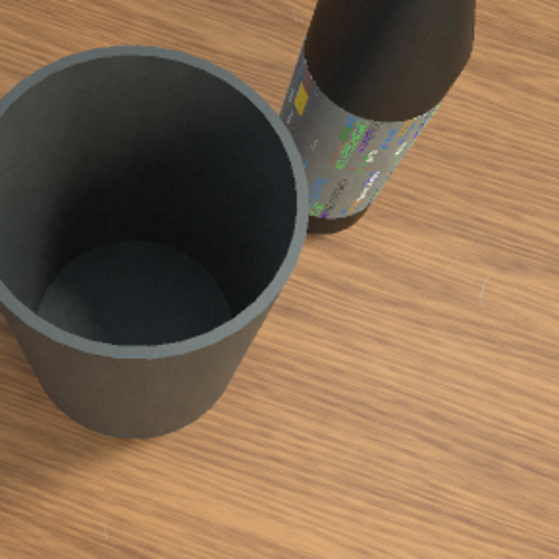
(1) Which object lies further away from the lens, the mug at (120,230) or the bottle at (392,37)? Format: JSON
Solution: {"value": "mug"}
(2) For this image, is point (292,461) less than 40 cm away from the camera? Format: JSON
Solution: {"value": true}
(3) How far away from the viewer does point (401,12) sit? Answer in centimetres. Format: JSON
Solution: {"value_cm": 20.6}
